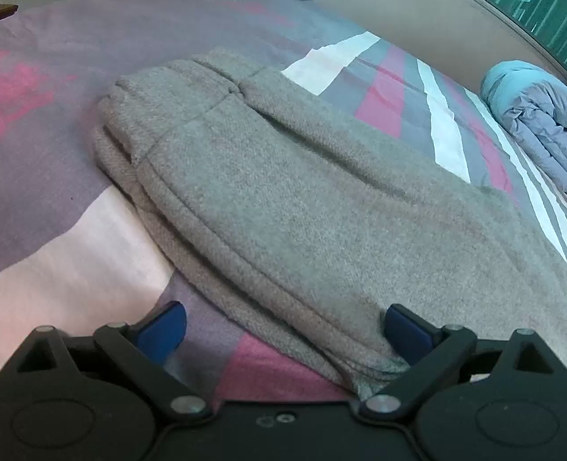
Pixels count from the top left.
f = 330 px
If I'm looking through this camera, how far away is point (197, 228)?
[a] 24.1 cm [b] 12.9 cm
[b]

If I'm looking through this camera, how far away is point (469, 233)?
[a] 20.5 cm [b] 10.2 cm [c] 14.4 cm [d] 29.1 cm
[a]

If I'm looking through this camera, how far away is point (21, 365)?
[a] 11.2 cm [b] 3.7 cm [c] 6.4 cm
[c]

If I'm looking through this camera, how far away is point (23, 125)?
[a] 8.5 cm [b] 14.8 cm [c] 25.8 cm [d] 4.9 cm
[b]

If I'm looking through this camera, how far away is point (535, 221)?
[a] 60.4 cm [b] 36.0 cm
[b]

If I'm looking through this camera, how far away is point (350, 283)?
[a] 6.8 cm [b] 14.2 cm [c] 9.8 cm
[b]

